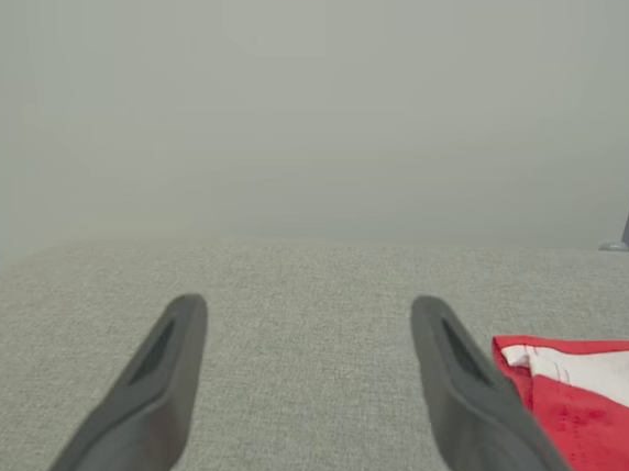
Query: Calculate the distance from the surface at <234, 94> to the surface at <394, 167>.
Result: 22.8 cm
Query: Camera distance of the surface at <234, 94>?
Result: 71.8 cm
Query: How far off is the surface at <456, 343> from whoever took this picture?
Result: 8.9 cm
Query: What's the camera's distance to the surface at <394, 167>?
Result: 71.5 cm
